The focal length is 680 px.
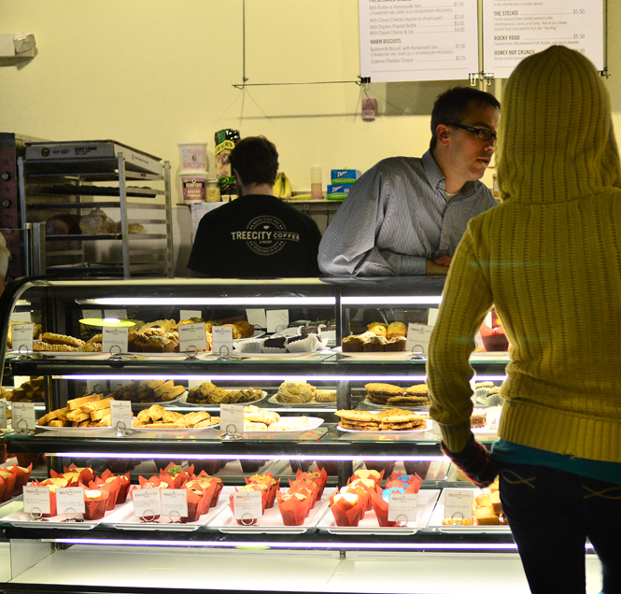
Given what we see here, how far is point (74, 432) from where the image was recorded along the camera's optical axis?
2.65 m

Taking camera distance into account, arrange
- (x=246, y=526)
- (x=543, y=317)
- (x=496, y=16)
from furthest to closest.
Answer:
(x=496, y=16), (x=246, y=526), (x=543, y=317)

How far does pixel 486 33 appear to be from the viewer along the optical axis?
5.29m

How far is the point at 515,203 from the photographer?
4.79 ft

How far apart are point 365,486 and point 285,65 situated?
4.14 m

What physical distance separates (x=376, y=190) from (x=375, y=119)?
115 inches

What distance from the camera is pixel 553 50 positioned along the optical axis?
143 centimetres

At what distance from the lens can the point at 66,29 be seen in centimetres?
591

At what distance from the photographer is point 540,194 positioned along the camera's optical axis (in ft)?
4.68

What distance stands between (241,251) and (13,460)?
169cm

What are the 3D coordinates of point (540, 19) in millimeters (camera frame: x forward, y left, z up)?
(5238, -1769, 2140)

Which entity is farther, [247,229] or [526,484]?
[247,229]

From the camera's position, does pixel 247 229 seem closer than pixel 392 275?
No

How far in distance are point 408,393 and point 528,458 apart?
3.79 ft

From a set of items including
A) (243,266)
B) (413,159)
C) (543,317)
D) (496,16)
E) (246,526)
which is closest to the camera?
(543,317)

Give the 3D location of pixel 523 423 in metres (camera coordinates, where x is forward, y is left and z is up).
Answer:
(1.47, -0.46, -0.27)

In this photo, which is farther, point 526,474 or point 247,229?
point 247,229

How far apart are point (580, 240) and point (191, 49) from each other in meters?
5.08

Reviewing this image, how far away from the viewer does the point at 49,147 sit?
473 cm

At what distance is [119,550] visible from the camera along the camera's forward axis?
2752mm

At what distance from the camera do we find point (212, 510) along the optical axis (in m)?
2.65

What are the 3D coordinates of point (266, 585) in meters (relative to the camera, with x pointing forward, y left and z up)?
(2.46, 0.16, -1.04)

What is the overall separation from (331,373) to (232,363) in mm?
369
